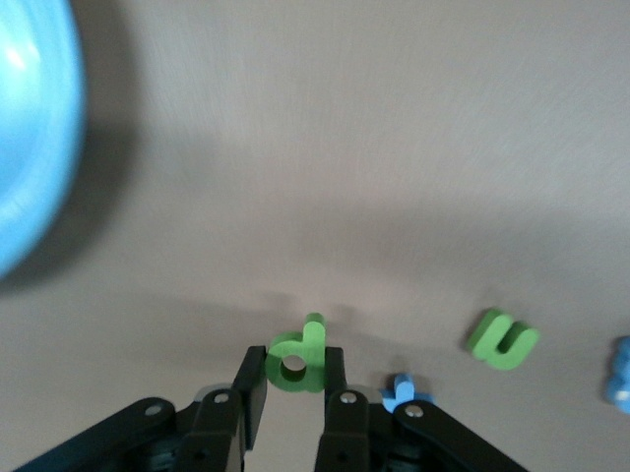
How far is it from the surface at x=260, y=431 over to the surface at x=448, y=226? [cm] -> Roughly 13.9 centimeters.
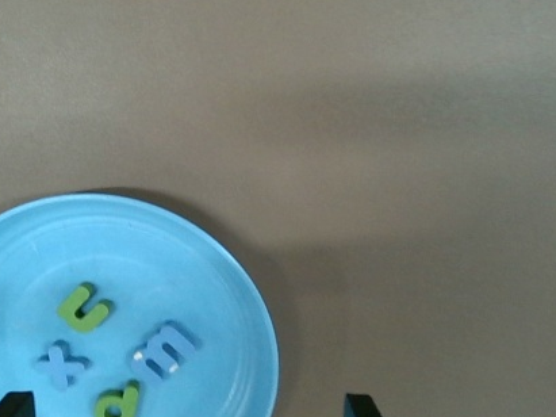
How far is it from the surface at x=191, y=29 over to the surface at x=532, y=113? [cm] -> Roughly 19.0 centimeters.
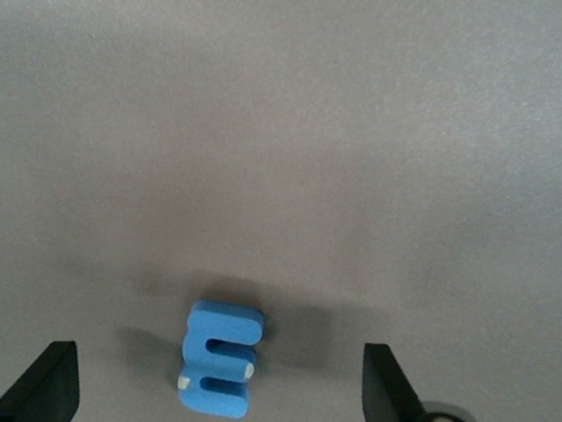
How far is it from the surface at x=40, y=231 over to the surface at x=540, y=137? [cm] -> Roughly 15.8 centimeters.
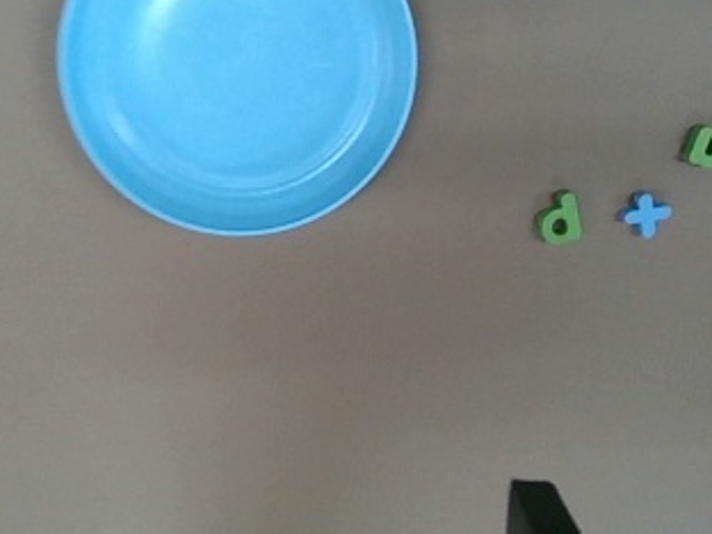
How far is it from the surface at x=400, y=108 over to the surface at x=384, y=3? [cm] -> Roughly 6.0 centimeters.
